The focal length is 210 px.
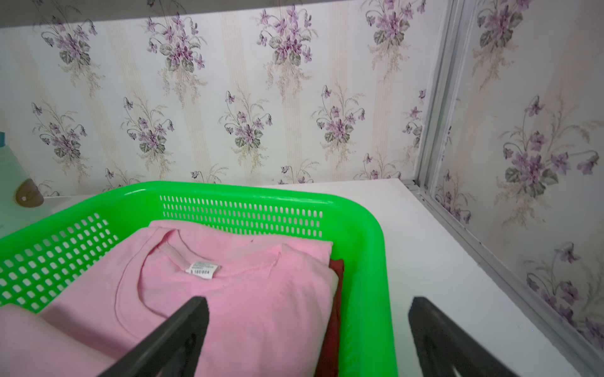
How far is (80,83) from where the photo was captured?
0.463 meters

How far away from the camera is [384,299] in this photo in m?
0.139

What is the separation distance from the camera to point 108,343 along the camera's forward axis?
169 millimetres

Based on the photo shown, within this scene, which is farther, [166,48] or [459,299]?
[166,48]

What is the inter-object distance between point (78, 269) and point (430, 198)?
636 millimetres

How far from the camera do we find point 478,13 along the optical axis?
38.5 cm

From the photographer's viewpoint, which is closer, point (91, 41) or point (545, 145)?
point (545, 145)

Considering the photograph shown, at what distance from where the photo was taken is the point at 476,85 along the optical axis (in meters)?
0.396

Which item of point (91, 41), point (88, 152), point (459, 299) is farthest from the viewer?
point (88, 152)

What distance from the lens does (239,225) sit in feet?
0.972

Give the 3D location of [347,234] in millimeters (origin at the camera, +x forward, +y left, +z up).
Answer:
(238, -49, -49)

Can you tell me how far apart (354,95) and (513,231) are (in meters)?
0.371

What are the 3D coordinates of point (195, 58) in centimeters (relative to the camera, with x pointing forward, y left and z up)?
(45.1, 23.1, 25.6)

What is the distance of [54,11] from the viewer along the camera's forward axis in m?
0.413

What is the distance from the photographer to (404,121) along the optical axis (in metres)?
0.507

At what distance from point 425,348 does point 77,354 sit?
0.216 meters

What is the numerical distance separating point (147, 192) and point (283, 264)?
248 mm
